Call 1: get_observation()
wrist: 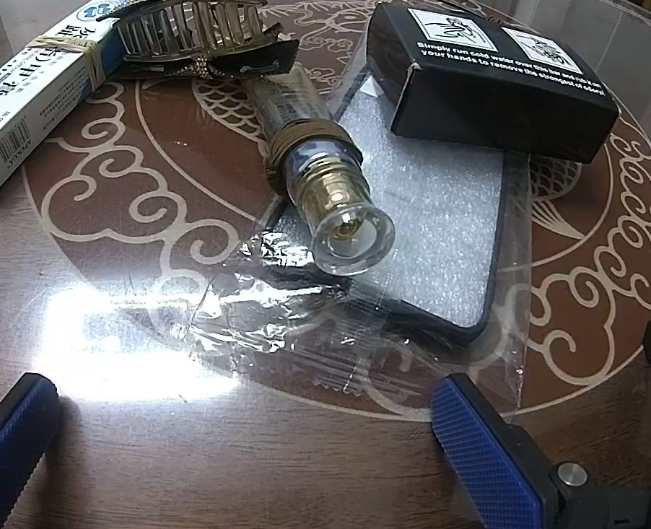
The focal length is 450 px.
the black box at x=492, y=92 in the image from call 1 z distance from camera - 16 cm
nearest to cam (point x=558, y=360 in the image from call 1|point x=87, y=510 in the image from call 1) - point x=87, y=510 in the image from call 1
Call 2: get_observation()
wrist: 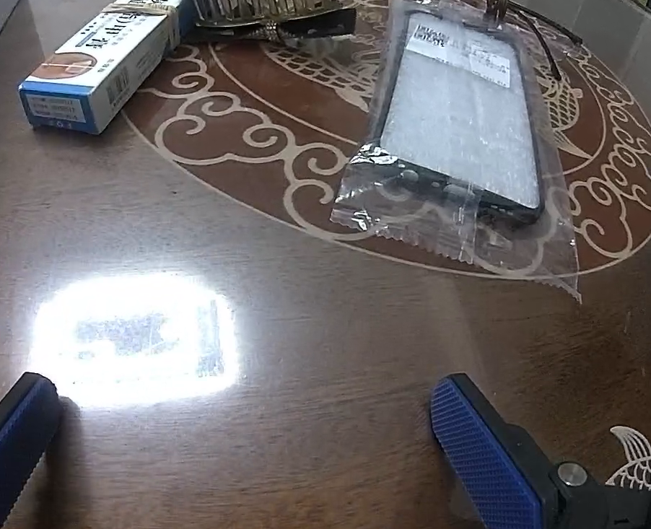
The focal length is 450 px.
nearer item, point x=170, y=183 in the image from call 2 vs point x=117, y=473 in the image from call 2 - point x=117, y=473 in the image from call 2
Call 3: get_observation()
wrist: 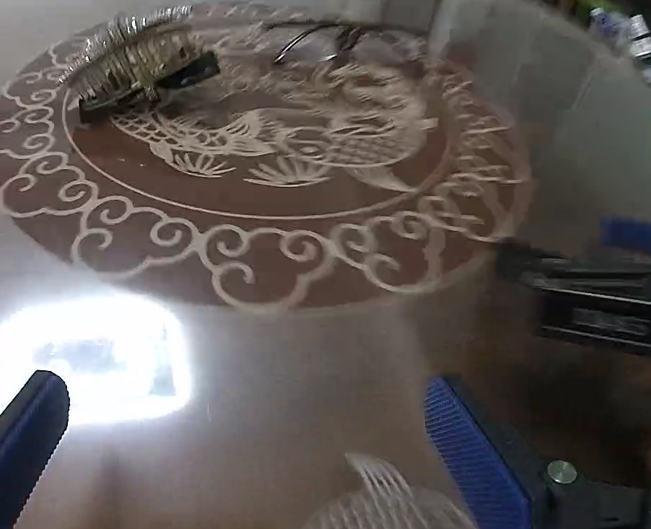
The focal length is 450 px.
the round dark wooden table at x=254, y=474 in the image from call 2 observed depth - 11 cm
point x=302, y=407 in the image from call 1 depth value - 12 cm
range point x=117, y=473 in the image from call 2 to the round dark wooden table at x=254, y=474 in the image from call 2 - 4 cm
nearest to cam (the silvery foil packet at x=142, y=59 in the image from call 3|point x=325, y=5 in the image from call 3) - the silvery foil packet at x=142, y=59 in the image from call 3
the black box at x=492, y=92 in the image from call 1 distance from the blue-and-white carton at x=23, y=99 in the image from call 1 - 20 cm
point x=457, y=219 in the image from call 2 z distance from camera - 17 cm
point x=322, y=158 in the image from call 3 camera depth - 25 cm
